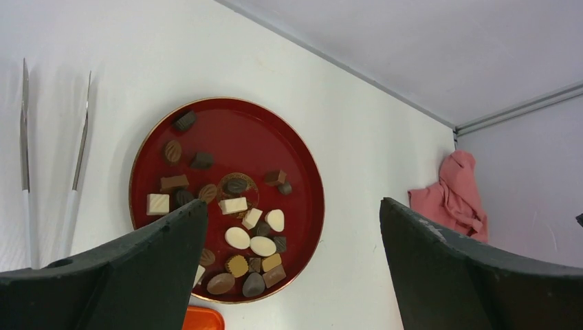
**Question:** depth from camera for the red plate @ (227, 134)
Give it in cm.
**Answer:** Roughly 46.9 cm from the viewpoint.

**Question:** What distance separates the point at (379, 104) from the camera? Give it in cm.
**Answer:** Estimated at 72.9 cm.

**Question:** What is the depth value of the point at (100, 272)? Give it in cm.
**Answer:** 6.7 cm, roughly.

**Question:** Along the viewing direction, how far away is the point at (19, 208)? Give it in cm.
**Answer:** The point at (19, 208) sits about 31.2 cm away.

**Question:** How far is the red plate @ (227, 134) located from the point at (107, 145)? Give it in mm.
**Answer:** I'd say 164 mm.

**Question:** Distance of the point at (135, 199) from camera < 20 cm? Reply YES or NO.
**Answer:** NO

